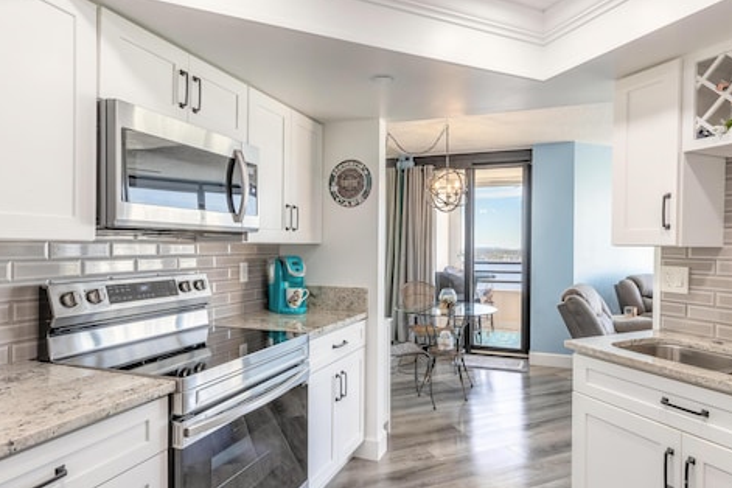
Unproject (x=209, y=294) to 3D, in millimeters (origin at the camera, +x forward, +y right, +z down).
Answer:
(2336, -755, 245)

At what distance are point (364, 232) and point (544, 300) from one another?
2.99 meters

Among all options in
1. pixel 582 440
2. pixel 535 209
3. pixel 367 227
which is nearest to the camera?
pixel 582 440

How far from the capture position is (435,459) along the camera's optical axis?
9.72ft

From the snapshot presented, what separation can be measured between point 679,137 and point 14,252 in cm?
255

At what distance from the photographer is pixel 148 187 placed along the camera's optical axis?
172cm

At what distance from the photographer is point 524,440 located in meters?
3.22

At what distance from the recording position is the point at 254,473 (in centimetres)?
184

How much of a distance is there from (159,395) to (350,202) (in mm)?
1870

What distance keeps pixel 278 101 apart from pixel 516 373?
12.0 feet

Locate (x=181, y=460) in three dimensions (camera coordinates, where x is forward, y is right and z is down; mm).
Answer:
(1473, -562, 662)

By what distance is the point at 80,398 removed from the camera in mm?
1279

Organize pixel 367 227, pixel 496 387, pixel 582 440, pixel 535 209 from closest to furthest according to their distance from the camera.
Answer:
pixel 582 440, pixel 367 227, pixel 496 387, pixel 535 209

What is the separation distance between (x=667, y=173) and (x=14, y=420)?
239 centimetres

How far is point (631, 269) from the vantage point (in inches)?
222

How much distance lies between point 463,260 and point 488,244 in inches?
13.8

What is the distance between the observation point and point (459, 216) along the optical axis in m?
5.87

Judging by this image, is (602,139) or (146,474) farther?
(602,139)

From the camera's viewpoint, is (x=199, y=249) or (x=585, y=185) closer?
(x=199, y=249)

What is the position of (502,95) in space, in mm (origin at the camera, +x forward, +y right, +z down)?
(2508, 723, -781)

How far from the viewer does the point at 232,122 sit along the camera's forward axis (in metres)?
2.27

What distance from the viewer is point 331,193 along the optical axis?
3123 mm
